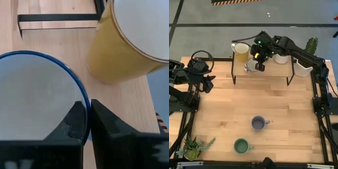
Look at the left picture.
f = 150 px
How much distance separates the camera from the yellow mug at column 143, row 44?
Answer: Its depth is about 141mm.
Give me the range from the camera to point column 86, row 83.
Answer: I'd say 241mm.
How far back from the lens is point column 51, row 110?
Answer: Estimated at 118mm.
